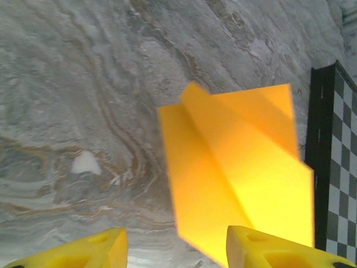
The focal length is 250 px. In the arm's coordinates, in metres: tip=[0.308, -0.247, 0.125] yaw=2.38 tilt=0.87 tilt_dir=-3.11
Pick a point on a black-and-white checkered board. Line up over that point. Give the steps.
Black-and-white checkered board: at (337, 153)
Where the gripper would land: (78, 211)
Gap right in the image: about 0.389 m
Gap up in the image: about 0.061 m
Image right, in the arm's axes = (cos(yaw), sin(yaw)) = (cos(2.38), sin(2.38)) = (-0.724, 0.690)
Image up, in the arm's axes = (-sin(yaw), cos(yaw)) = (-0.690, -0.724)
Move = gap right * image right + gap up * image up = 0.389 * (-0.724, 0.690) + 0.061 * (-0.690, -0.724) = (-0.324, 0.224) m
New position = tip + move = (0.308, -0.247) + (-0.324, 0.224) = (-0.016, -0.023) m
Length of the move = sqrt((-0.324)^2 + 0.224^2) = 0.394 m
Lined up already (within 0.02 m)? 0.394 >= 0.02, so no
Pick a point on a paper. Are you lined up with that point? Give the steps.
Paper: at (238, 166)
Where the gripper would land: (78, 211)
Gap right in the image: about 0.079 m
Gap up in the image: about 0.031 m
Image right, in the arm's axes = (cos(yaw), sin(yaw)) = (cos(2.38), sin(2.38)) = (-0.724, 0.690)
Image up, in the arm's axes = (-sin(yaw), cos(yaw)) = (-0.690, -0.724)
Move = gap right * image right + gap up * image up = 0.079 * (-0.724, 0.690) + 0.031 * (-0.690, -0.724) = (-0.079, 0.032) m
New position = tip + move = (0.308, -0.247) + (-0.079, 0.032) = (0.229, -0.215) m
Length of the move = sqrt((-0.079)^2 + 0.032^2) = 0.085 m
Lined up (within 0.02 m)? 0.085 >= 0.02, so no
